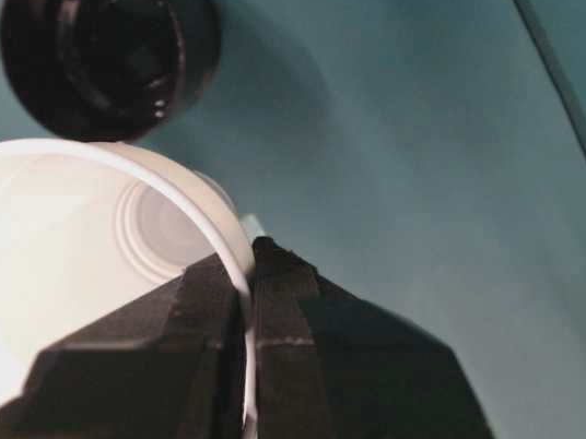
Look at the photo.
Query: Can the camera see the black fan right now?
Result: No
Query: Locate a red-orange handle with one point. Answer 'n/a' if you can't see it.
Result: n/a
Query: Let me know the depth of the cup @ (x=45, y=275). (Unit: cm) Round it. Don't use digits. Answer 'n/a' if you can't see it.
Result: Fifteen centimetres
